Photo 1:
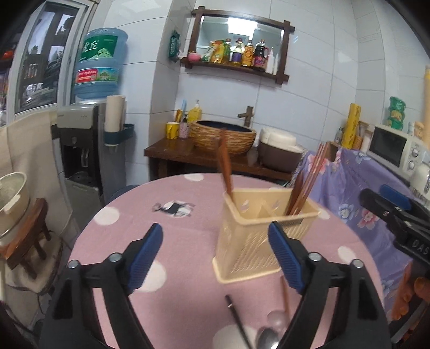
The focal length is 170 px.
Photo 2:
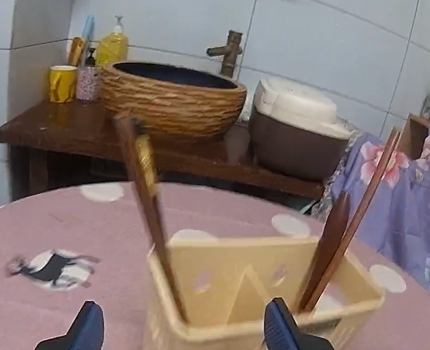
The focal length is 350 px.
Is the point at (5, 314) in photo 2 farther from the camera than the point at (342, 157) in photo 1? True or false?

False.

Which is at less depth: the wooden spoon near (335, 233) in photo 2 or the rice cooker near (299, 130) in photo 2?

The wooden spoon.

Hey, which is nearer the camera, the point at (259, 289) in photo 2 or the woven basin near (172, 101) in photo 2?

The point at (259, 289) in photo 2.

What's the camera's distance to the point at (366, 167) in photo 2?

Approx. 82.4cm.

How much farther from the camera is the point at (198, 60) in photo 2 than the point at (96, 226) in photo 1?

83.7cm.

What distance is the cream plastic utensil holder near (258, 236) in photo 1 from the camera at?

Approx. 19.5cm.

